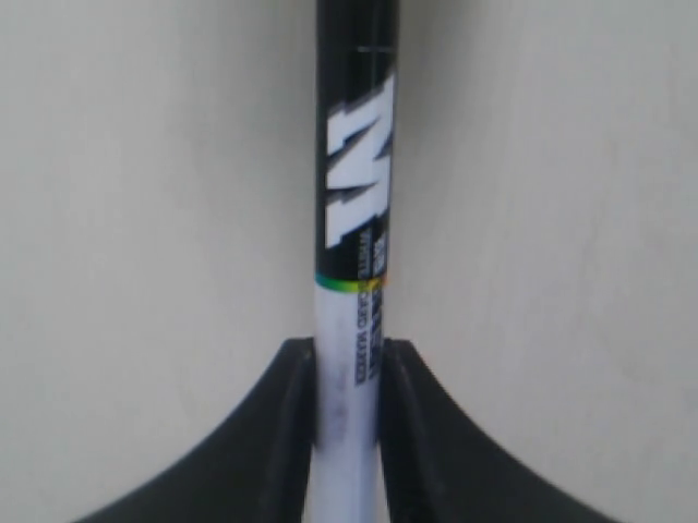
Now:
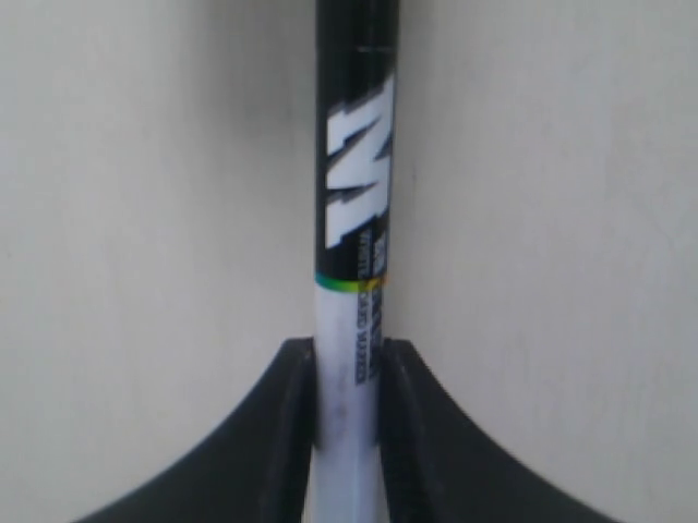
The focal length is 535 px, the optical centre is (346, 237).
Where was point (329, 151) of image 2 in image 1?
moved
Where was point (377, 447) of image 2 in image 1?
moved
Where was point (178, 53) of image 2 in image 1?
out of view
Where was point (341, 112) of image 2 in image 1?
moved
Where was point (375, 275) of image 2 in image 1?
moved
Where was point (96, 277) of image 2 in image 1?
out of view
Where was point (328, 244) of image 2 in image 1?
moved
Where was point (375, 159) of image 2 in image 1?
moved
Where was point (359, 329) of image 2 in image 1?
moved
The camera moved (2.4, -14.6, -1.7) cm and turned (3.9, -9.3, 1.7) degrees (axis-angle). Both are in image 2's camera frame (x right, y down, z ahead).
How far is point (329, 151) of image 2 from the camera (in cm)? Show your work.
Match in image 1: it moved, so can't triangulate
Depth by eye ≈ 8.9 cm
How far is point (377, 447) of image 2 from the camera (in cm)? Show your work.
Match in image 1: it moved, so can't triangulate
Depth by eye ≈ 10.9 cm
